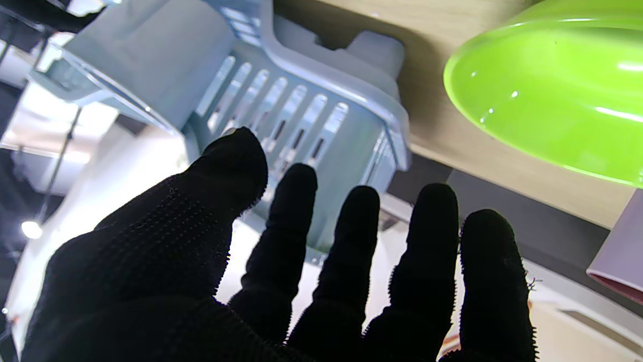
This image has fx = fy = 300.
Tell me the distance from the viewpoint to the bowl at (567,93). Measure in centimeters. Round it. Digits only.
19

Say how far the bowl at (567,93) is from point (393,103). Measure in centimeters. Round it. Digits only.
11

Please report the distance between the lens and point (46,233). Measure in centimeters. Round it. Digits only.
106

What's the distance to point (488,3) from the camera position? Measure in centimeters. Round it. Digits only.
17

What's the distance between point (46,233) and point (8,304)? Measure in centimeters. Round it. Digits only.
34

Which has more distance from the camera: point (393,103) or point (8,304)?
point (8,304)

